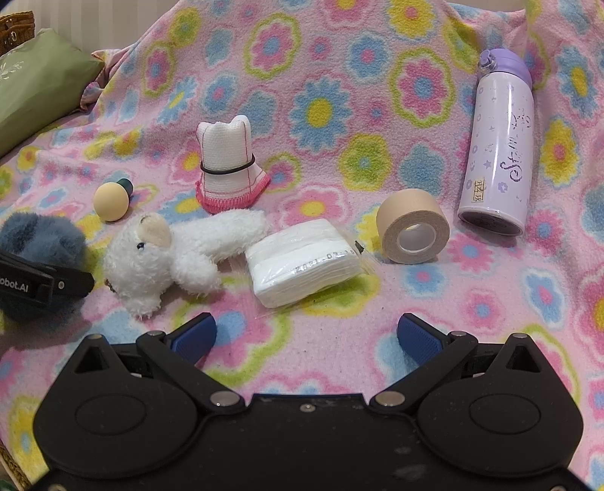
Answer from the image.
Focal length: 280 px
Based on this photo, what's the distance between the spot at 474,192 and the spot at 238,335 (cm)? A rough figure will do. Around 20 cm.
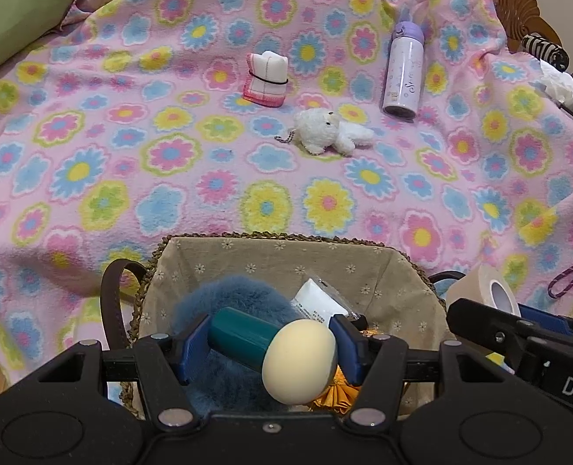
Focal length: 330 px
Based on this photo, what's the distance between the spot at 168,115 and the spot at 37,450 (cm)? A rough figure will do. Around 42 cm.
